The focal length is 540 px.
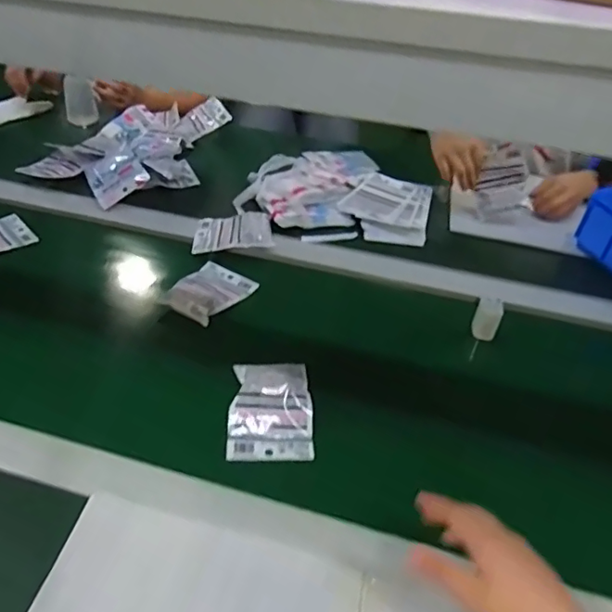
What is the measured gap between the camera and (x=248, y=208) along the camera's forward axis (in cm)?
94.3

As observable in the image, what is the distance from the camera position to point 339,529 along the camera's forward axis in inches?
20.64

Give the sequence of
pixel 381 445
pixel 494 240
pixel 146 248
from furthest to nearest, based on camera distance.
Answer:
pixel 494 240
pixel 146 248
pixel 381 445

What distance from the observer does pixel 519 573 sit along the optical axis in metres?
0.414

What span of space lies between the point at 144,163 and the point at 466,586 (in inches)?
32.51

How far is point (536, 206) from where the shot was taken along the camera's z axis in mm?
966

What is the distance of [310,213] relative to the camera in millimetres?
915

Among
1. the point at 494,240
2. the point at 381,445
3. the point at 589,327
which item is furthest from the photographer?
the point at 494,240

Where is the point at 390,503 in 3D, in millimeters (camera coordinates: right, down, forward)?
(92, 216, 597)

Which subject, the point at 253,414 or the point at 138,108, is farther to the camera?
the point at 138,108

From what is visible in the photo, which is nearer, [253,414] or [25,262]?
[253,414]

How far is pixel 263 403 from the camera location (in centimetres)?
63.5

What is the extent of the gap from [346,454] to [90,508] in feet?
0.909

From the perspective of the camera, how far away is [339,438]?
0.626 meters

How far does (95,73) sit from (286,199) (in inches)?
21.59

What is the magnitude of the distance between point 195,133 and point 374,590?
91.5 cm

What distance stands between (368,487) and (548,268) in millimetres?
593

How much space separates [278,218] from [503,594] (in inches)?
25.36

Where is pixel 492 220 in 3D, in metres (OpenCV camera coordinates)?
(0.326, -0.151, 0.953)

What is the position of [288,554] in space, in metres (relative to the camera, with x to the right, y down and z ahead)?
(-0.017, 0.234, 0.512)

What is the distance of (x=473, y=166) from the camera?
91.7cm

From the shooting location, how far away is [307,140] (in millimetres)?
1518
